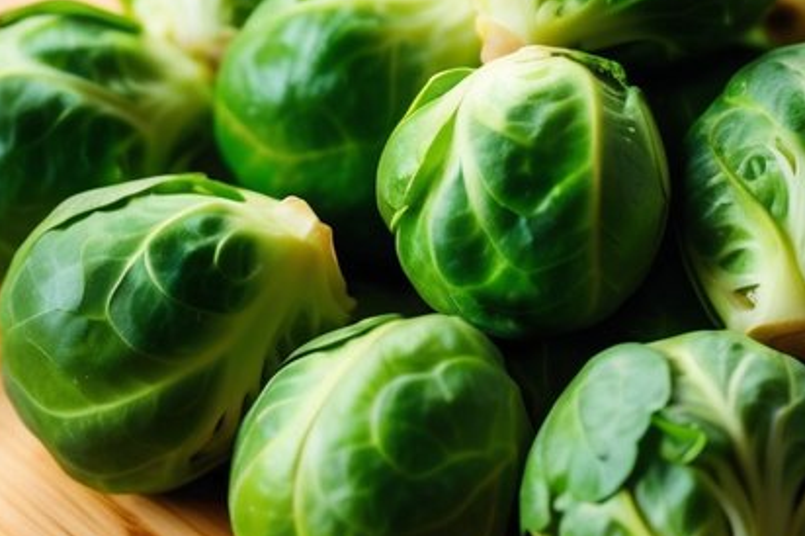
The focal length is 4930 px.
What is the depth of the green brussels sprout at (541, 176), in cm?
60.3
